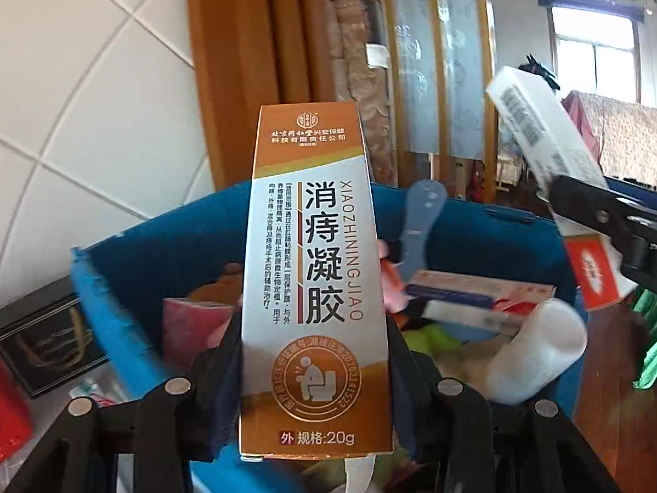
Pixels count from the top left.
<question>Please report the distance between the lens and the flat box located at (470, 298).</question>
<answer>244 millimetres.</answer>
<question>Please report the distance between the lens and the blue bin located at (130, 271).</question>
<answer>472 millimetres.</answer>
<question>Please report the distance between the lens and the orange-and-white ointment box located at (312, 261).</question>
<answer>112 millimetres.</answer>
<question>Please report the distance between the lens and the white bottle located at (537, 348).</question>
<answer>153 millimetres.</answer>
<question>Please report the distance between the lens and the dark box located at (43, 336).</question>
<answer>482 millimetres.</answer>
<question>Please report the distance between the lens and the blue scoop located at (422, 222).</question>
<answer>393 millimetres.</answer>
